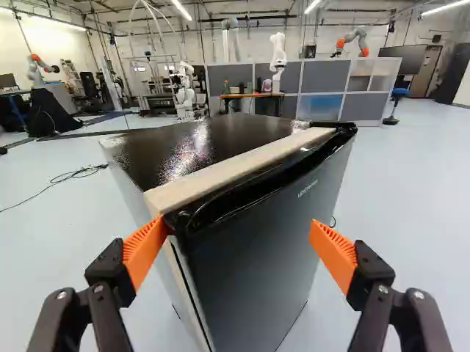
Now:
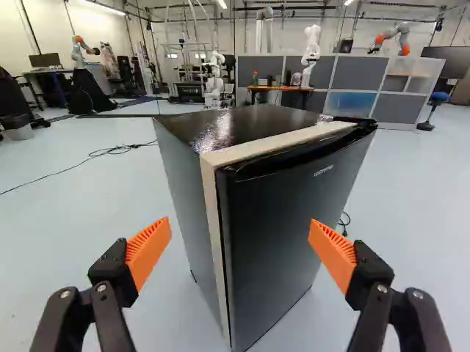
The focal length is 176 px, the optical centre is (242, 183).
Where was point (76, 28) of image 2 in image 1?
[32, 46]
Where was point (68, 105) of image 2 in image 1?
[27, 128]
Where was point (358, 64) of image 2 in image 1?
[323, 68]
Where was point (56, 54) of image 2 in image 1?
[11, 75]
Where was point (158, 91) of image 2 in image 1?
[127, 105]
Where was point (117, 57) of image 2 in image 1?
[80, 74]
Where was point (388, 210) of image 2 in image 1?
[369, 206]
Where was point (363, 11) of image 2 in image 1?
[322, 18]
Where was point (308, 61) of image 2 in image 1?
[276, 67]
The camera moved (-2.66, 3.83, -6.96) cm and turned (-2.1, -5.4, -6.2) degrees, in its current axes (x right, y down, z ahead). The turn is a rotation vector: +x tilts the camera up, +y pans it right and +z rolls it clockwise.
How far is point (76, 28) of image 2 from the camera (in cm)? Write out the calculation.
Same point in image 1: (32, 46)
Lens distortion: too large to triangulate
Depth by eye ≈ 481.5 cm
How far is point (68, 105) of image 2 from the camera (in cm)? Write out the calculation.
Same point in image 1: (27, 128)
Lens distortion: too large to triangulate
Depth by eye ≈ 437.1 cm
